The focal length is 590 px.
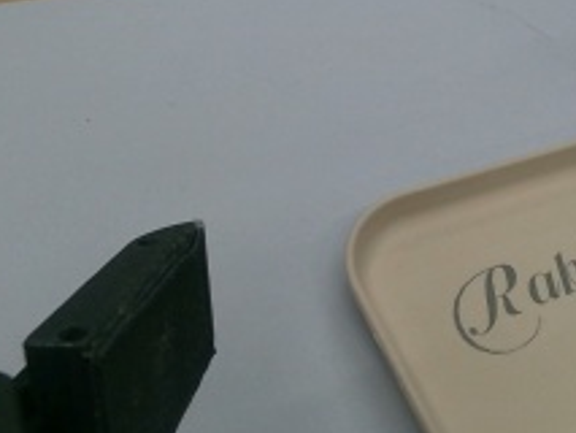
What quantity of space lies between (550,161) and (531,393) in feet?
0.343

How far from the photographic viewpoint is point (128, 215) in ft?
0.769

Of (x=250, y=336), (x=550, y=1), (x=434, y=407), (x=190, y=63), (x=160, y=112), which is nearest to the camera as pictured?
(x=434, y=407)

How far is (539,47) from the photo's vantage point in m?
0.305

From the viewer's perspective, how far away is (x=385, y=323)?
19.1 centimetres

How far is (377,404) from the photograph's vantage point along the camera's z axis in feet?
0.565

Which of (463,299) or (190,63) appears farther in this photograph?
(190,63)

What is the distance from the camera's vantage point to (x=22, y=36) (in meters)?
0.333

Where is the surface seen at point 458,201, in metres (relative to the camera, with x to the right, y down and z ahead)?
(0.067, -0.006, 0.224)

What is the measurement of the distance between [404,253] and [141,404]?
0.150 meters

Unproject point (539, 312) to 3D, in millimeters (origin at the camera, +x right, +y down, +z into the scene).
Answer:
(85, 33, 189)

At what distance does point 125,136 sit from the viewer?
10.55 inches

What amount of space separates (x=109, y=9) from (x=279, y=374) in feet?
0.843

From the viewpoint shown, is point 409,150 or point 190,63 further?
point 190,63

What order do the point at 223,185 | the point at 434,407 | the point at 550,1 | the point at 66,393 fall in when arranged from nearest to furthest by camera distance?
the point at 66,393 < the point at 434,407 < the point at 223,185 < the point at 550,1

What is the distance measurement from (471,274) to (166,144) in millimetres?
141

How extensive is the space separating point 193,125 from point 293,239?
8.3 centimetres

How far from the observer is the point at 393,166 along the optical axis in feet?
0.804

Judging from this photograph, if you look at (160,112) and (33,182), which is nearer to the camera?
(33,182)

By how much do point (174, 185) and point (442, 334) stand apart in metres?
0.123

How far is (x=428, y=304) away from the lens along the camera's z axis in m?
0.194

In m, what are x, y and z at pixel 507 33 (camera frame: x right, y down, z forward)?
(0.122, -0.102, 0.315)

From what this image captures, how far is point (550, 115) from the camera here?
26.4 cm
